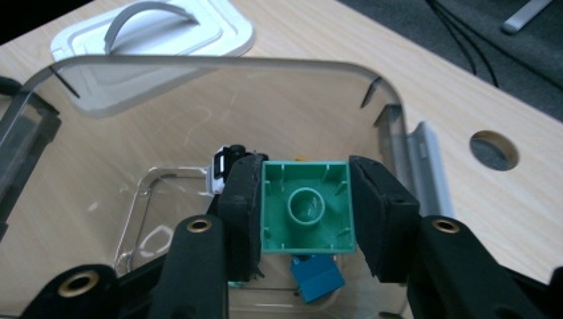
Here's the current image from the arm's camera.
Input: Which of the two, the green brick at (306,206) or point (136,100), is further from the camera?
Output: Point (136,100)
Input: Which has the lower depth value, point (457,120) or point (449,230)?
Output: Point (449,230)
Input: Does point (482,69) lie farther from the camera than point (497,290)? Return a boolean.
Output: True
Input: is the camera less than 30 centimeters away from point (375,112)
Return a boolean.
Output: True
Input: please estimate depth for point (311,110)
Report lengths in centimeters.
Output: About 23 centimeters
